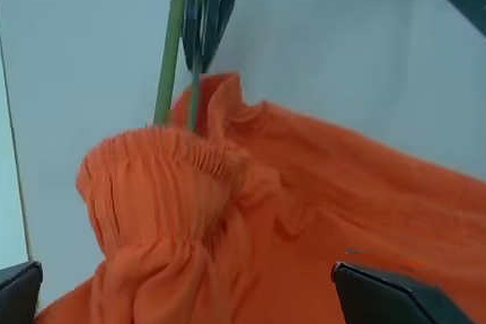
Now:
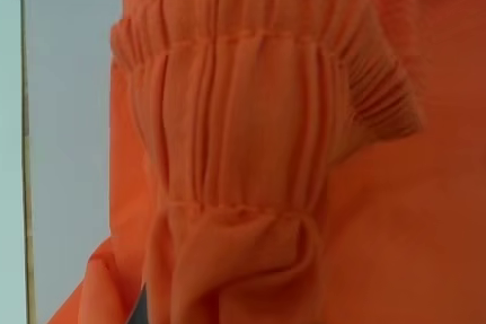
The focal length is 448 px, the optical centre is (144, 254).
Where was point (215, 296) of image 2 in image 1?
on the gripper
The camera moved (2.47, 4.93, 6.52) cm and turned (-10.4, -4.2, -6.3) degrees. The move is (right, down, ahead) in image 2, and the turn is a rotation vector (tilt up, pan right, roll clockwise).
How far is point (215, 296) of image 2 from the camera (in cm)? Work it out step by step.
Same point in image 1: it moves with the camera, so can't triangulate
Depth ≈ 5.9 cm
